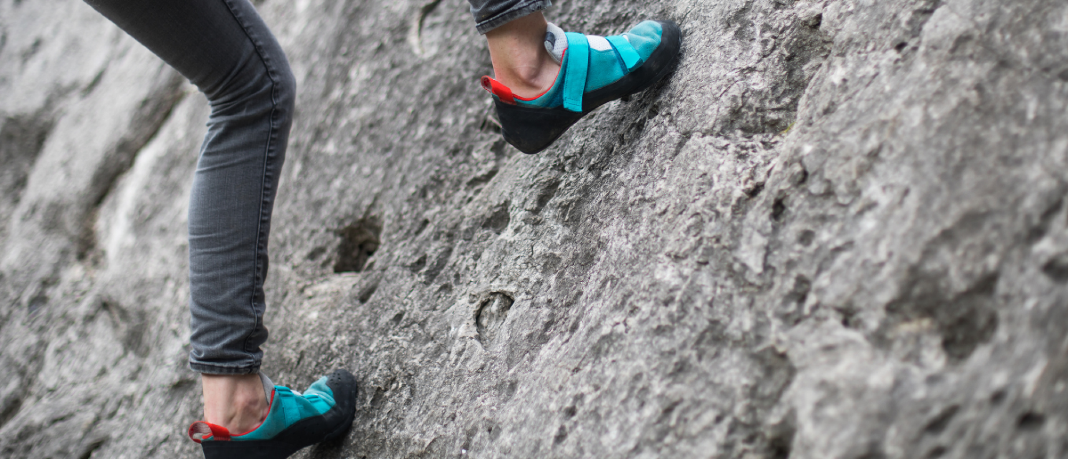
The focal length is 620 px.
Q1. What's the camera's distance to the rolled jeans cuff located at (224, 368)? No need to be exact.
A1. 0.77 m

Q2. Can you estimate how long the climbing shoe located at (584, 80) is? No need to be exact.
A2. 0.25 m

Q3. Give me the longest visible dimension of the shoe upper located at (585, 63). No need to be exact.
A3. 0.22 m

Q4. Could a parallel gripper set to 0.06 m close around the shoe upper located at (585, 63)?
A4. No

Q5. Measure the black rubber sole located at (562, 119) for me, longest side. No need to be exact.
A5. 0.25 m

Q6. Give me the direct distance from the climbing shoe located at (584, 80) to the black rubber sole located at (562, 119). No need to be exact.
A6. 0.05 m

